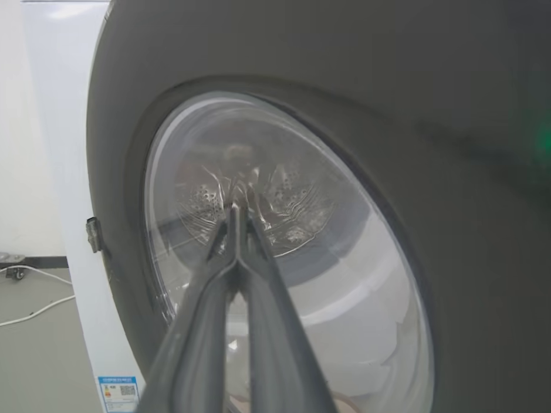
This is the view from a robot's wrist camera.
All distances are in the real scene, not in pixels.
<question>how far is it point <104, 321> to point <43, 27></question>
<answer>~43.3 centimetres</answer>
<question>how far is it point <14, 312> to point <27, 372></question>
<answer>~28.6 centimetres</answer>
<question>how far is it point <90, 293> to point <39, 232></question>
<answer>~77.8 centimetres</answer>
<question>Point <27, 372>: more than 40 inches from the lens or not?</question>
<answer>No</answer>
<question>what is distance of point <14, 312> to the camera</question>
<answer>~80.9 centimetres</answer>
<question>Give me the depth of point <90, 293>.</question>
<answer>~42.9 centimetres</answer>
